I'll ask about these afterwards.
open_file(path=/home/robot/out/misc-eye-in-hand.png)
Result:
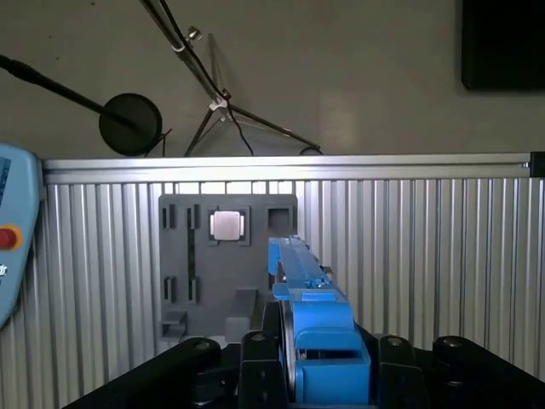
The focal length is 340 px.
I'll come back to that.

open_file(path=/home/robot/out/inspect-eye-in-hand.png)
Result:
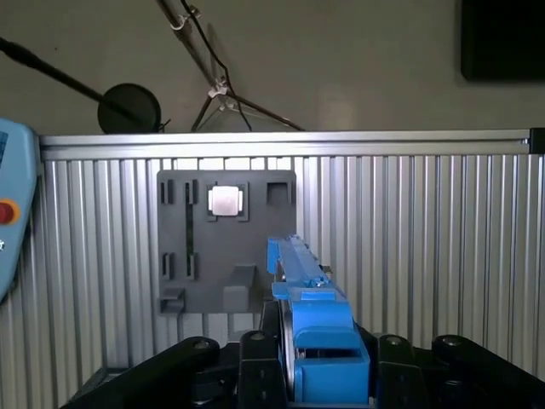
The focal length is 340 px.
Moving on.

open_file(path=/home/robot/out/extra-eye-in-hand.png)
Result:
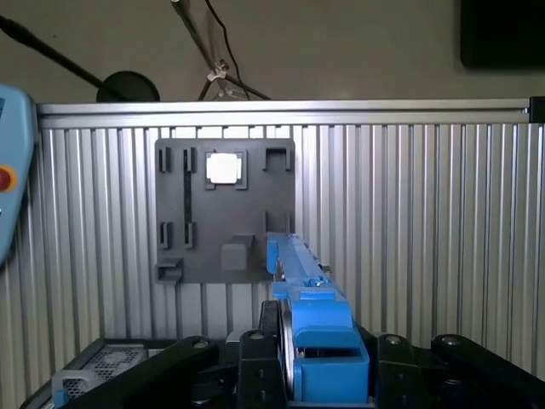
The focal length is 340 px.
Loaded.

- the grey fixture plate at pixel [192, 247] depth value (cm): 48.8
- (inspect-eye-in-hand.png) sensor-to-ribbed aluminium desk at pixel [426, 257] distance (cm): 51.4
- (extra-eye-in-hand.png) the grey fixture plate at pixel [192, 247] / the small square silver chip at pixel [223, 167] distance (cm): 12.4
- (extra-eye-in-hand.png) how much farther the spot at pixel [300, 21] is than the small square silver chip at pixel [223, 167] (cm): 79.5
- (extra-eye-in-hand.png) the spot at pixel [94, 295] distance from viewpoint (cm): 50.6
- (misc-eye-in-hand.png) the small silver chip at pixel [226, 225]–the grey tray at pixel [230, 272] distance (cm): 7.3
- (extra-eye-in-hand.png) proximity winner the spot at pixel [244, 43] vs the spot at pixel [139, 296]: spot at pixel [139, 296]
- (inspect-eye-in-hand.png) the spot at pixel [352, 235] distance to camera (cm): 51.2
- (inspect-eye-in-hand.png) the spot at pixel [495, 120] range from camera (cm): 130.8
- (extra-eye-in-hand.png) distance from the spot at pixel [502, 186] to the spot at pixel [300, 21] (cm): 105.4
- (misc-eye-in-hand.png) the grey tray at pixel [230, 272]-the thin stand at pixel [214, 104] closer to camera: grey tray
